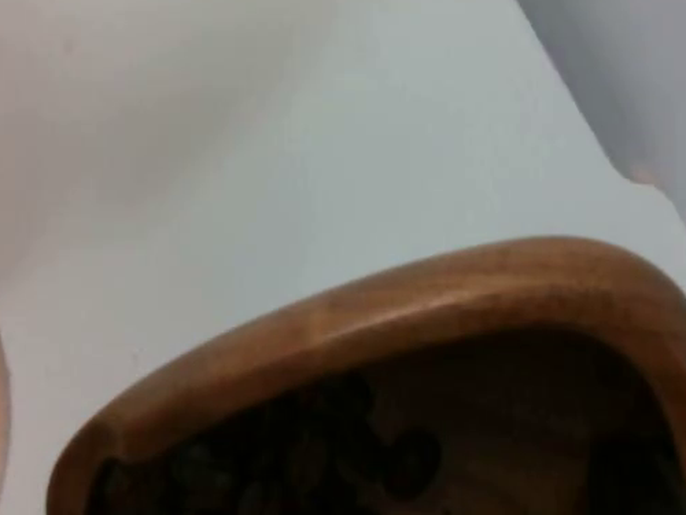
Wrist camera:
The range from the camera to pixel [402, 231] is eighteen inches.
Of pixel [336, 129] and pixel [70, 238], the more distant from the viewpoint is pixel [336, 129].
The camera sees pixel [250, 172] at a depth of sixteen inches.
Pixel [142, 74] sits fifteen inches from the camera.
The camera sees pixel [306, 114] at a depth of sixteen inches.
